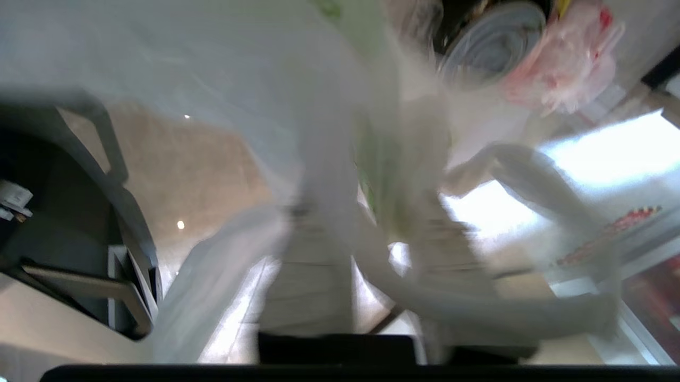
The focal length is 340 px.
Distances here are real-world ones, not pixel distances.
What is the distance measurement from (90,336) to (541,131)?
92.0 centimetres

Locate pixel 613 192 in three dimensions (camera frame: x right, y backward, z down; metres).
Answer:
(1.034, -1.287, 0.000)

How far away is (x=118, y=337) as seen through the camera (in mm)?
441

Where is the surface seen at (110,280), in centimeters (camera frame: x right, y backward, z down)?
(-25.3, -37.5, 9.7)

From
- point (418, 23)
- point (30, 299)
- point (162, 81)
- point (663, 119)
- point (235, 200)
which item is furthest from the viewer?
point (663, 119)

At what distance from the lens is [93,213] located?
45.9 centimetres

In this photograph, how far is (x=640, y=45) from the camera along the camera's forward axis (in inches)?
26.60

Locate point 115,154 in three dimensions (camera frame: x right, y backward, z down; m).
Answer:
(-0.316, -0.478, -0.053)

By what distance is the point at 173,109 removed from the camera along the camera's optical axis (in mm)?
440

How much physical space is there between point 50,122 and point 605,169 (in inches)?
54.80

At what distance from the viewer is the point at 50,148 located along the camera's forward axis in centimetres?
43.1

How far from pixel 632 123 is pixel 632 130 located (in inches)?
1.40

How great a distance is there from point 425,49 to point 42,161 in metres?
0.513

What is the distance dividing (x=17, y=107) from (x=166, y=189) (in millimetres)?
209

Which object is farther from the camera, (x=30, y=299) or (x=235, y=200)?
(x=235, y=200)

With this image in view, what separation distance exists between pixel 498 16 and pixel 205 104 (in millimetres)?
396

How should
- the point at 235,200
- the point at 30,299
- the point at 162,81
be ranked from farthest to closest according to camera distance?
the point at 235,200 > the point at 162,81 > the point at 30,299

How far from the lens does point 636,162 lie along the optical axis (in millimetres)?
1128

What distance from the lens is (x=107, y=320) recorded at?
16.35 inches

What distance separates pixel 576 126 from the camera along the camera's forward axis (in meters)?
0.838

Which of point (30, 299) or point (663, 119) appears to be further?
point (663, 119)

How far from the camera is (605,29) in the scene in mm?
491

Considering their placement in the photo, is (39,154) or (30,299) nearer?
(30,299)
